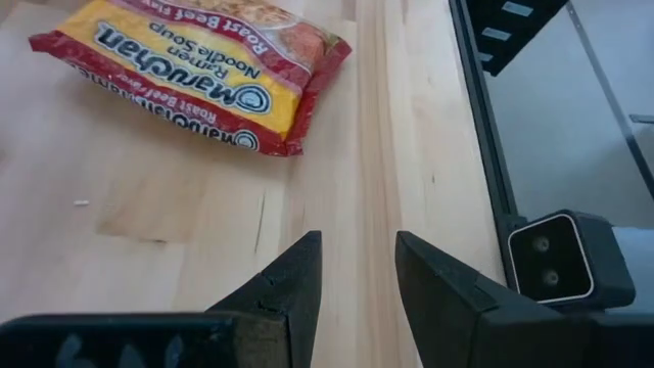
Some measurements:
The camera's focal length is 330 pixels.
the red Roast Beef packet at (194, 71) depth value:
18.6 cm
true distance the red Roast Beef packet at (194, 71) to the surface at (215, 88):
1.7 cm
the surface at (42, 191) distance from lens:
16.1 cm
